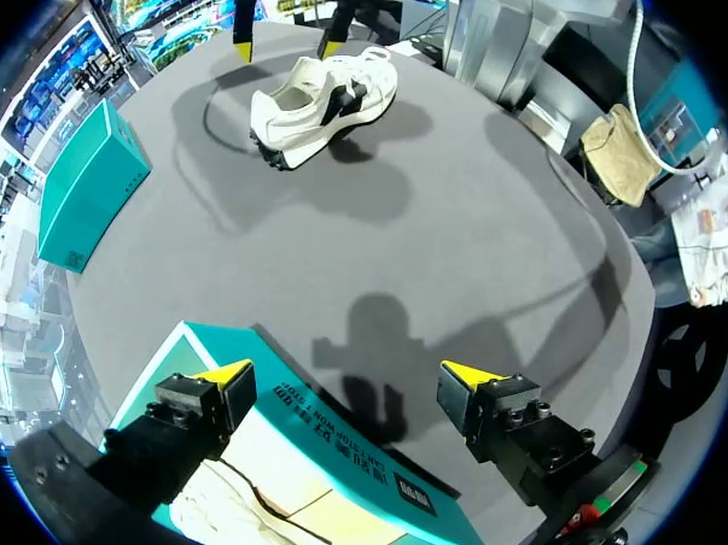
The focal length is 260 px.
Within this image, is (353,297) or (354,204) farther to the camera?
(354,204)

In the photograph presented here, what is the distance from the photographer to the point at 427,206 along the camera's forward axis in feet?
1.097

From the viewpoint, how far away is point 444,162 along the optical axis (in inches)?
13.96

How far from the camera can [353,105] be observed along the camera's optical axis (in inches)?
12.66

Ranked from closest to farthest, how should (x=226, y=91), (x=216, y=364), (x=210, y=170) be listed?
(x=216, y=364) → (x=210, y=170) → (x=226, y=91)

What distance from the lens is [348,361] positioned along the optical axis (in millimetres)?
284

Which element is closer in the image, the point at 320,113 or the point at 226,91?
the point at 320,113

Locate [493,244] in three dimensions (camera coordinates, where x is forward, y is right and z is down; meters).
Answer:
(0.323, 0.180, -0.040)

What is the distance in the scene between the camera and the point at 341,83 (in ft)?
0.921

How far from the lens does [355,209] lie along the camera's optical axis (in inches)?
13.05

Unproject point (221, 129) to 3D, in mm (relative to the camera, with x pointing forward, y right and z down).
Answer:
(374, -268, -273)

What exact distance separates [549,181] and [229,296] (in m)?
0.555

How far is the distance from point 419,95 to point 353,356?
46.4 cm

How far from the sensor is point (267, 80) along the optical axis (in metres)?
0.413

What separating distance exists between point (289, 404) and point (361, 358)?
114mm

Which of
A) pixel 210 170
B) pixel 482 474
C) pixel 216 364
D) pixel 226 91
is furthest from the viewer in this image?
pixel 226 91

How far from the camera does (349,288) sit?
1.001 feet

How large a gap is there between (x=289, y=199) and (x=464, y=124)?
1.086ft

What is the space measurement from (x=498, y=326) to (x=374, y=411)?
0.620 feet

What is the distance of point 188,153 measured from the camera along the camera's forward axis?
1.186ft

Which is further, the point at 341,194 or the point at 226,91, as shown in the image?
the point at 226,91

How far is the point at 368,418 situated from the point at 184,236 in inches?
14.43

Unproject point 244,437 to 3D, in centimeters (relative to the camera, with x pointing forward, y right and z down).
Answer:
(24.9, -15.1, 20.9)
